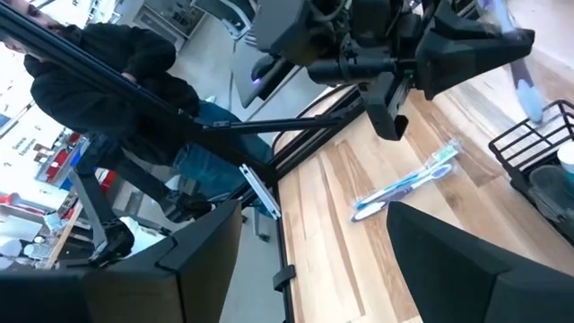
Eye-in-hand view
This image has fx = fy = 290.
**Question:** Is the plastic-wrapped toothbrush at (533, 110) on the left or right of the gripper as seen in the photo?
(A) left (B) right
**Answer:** (B)

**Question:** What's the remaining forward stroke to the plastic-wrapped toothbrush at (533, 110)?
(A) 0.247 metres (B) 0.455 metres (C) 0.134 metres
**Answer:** (C)

